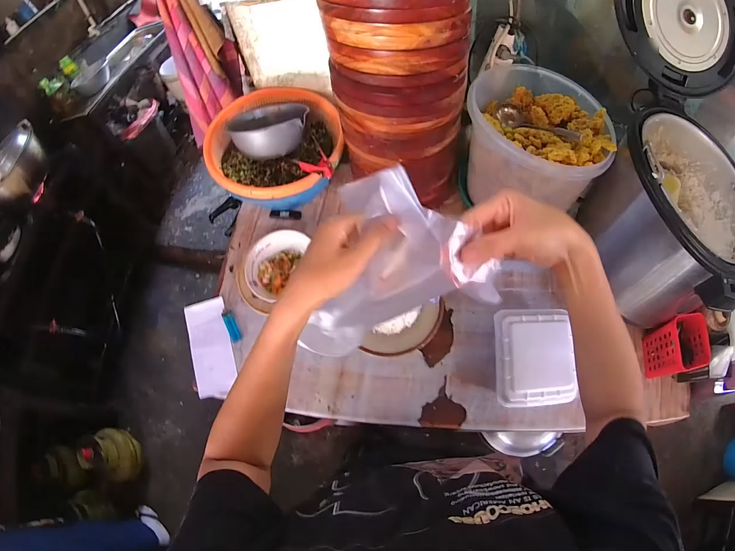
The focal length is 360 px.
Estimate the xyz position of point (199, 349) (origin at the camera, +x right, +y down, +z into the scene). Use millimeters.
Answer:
(-366, 164, 711)

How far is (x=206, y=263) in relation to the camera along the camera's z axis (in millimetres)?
1712

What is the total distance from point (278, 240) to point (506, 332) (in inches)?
19.58

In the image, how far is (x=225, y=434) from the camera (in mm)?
318

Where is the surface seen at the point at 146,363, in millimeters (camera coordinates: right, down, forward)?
(-1040, 427, 1424)

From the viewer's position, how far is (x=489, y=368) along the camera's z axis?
2.194 ft

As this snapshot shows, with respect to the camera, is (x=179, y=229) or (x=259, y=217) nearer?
(x=259, y=217)

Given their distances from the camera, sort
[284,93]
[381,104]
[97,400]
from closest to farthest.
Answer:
[381,104] < [284,93] < [97,400]

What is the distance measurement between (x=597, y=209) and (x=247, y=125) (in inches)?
32.25

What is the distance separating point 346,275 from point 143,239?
178.0 cm

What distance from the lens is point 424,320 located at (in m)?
0.69

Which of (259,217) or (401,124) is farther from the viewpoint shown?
(259,217)

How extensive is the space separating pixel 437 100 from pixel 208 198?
5.307 ft

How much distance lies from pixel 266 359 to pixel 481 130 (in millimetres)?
515

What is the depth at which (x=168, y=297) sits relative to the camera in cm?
160.9

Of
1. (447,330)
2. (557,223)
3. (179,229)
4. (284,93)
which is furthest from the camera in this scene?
(179,229)

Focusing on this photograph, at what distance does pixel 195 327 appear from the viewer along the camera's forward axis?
72.2 cm

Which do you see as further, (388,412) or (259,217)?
(259,217)

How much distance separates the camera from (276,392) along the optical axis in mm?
342

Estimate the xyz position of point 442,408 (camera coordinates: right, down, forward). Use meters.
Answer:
(0.145, 0.251, 0.633)

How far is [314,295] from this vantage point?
1.066 ft

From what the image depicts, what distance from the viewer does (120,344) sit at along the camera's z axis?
55.07 inches

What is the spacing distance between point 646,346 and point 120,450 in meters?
1.82
